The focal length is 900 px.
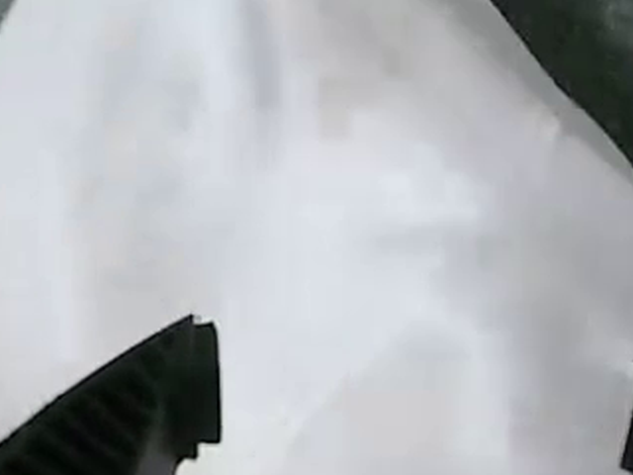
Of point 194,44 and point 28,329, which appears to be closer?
point 194,44

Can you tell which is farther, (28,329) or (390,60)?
(28,329)

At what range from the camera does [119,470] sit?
0.099m

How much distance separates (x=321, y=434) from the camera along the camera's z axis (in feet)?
0.609

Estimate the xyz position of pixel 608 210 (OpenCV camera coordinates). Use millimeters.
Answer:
(47, -4, 147)

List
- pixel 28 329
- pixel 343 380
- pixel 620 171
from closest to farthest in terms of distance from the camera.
pixel 620 171 < pixel 343 380 < pixel 28 329

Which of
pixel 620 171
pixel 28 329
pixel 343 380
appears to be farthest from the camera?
pixel 28 329

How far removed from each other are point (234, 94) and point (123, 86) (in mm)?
28

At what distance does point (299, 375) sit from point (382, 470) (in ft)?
0.082

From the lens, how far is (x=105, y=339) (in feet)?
0.669

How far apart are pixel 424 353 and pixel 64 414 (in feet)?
0.260

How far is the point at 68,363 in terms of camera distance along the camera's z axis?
211 mm

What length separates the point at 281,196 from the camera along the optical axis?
17.3 centimetres

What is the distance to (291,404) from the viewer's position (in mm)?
187

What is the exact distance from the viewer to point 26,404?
0.222 metres

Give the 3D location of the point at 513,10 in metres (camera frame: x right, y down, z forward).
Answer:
(0.033, -0.038, 0.150)

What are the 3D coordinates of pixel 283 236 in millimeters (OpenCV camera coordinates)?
(-6, 0, 176)

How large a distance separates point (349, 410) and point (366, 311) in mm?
22

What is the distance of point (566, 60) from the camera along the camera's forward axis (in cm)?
14.9

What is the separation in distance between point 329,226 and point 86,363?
2.95 inches

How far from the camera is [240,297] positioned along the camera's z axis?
185 millimetres

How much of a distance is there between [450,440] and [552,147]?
0.059m
